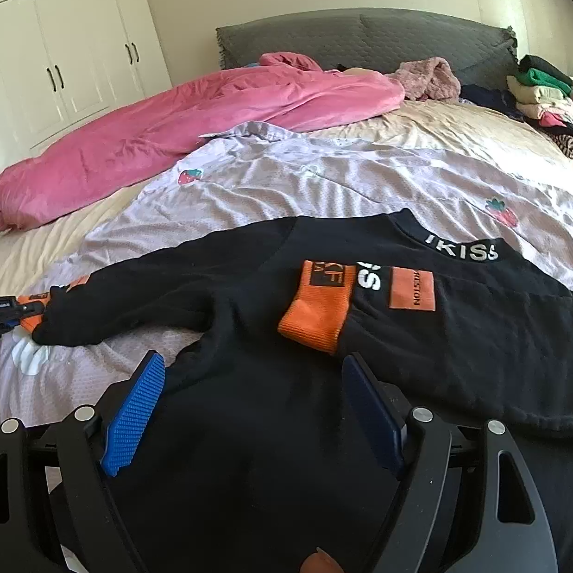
(1) Depth estimate for the ribbed orange cuff located at (313,320), please.
Solution: ~216 millimetres.
(2) What's the grasp width for the ribbed orange cuff located at (313,320)?
Solution: ~46 millimetres.
